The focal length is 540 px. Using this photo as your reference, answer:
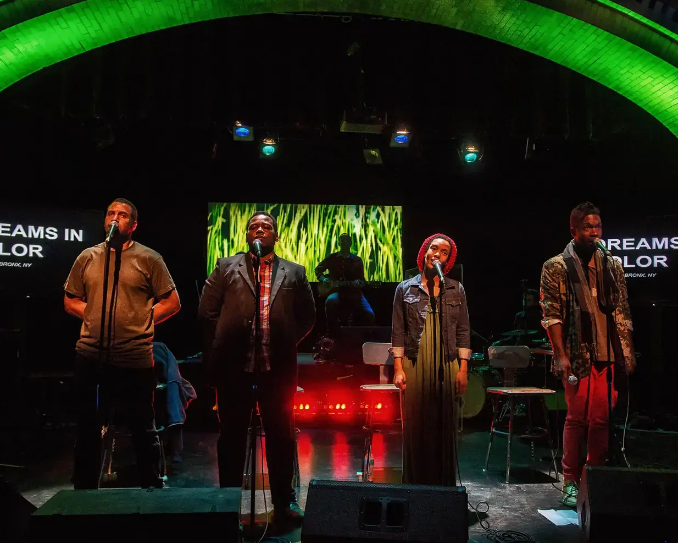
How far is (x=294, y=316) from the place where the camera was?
11.8 feet

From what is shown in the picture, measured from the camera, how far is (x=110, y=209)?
348 centimetres

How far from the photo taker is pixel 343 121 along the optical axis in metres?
7.75

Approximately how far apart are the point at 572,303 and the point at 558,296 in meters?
0.11

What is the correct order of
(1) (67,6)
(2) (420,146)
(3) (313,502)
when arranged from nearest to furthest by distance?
(3) (313,502) → (1) (67,6) → (2) (420,146)

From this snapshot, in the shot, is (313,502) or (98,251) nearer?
(313,502)

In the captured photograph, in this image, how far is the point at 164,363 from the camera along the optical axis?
4.85m

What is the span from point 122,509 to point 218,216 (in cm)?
795

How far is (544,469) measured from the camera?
520 centimetres

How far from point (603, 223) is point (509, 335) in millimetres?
2248

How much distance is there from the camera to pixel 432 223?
34.0 ft

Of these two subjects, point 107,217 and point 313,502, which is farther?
point 107,217

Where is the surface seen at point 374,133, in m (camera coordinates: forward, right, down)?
(8.30, 0.55, -2.12)

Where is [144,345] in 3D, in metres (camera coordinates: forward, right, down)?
(3.41, -1.22, 0.46)

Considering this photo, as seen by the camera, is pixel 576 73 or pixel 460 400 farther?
pixel 576 73

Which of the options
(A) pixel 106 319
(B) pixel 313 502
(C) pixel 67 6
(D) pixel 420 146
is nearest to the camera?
(B) pixel 313 502

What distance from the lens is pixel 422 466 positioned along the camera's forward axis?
3526 mm

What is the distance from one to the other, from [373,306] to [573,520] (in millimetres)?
6944

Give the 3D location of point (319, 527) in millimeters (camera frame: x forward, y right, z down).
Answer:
(2345, -84, 1105)

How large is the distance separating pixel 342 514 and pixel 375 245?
311 inches

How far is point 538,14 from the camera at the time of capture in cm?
442

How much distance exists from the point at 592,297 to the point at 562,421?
170 inches

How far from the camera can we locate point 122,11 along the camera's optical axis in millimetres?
4346
